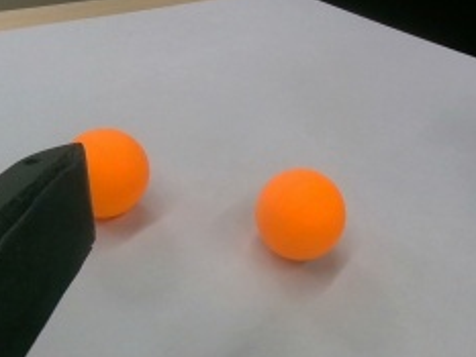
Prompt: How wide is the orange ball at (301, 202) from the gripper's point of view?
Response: 1.5 inches or so.

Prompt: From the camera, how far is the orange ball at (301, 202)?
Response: The orange ball at (301, 202) sits about 7.2 inches away.

